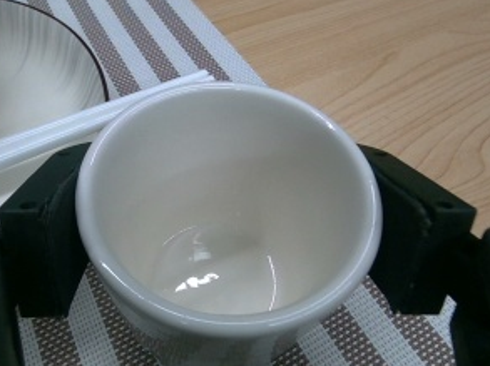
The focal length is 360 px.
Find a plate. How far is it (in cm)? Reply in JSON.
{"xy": [49, 84], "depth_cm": 17.4}
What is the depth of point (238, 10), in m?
0.23
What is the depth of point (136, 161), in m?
0.10
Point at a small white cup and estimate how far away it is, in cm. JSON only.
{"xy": [228, 201], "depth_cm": 12.4}
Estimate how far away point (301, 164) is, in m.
0.10
